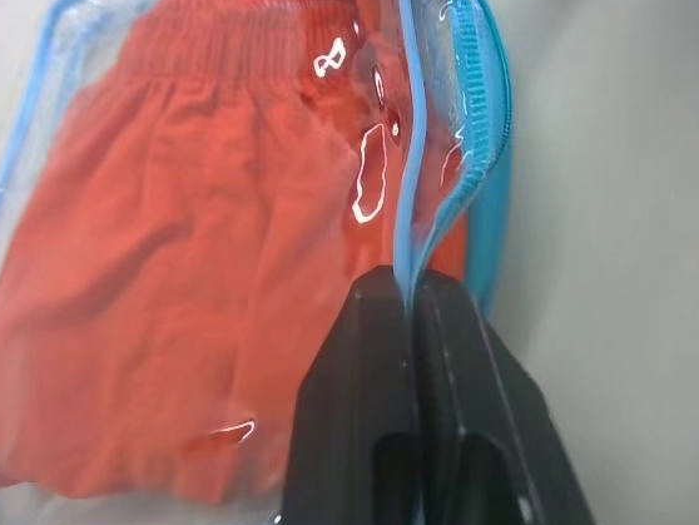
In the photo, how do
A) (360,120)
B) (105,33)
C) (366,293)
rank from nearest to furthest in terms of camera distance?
(366,293) < (360,120) < (105,33)

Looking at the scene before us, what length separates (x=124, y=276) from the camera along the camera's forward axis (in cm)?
16.2

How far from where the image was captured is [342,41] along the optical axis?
0.155 meters

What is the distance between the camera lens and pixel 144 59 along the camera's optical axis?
187 millimetres

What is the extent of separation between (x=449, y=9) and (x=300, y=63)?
64 millimetres

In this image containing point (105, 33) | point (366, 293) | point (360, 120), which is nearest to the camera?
point (366, 293)

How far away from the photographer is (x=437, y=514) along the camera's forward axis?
0.212 feet

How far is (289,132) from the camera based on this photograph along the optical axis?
160 millimetres

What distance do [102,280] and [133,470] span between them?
0.196ft

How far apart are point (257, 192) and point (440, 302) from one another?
0.096m

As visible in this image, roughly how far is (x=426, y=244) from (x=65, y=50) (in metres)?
0.214

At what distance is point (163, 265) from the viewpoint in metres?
0.160

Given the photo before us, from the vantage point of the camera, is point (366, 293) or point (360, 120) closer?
point (366, 293)

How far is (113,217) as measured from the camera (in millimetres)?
167

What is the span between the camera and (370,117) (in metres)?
0.139

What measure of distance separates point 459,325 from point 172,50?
0.542ft

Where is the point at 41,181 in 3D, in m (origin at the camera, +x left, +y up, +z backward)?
(0.114, 0.030, -0.186)

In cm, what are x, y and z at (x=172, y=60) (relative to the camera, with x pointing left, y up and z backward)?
(6.5, 7.4, -18.2)

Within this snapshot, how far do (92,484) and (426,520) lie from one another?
11.3 centimetres

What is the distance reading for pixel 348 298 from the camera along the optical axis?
0.077 m

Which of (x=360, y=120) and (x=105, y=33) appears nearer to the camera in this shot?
(x=360, y=120)

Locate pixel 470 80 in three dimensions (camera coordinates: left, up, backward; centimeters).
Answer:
(-2.7, 4.0, -10.7)

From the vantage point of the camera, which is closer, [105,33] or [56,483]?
[56,483]
